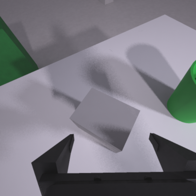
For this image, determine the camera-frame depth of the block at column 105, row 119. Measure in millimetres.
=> The camera is 127 millimetres from the block at column 105, row 119.
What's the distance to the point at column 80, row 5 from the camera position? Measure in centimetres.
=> Estimated at 215.7 centimetres.
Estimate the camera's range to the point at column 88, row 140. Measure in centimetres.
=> Around 19.2 centimetres.
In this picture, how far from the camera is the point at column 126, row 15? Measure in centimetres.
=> 184.3 centimetres or so.
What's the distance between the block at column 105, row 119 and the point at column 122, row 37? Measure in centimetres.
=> It's about 29.8 centimetres.
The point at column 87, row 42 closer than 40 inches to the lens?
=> nope
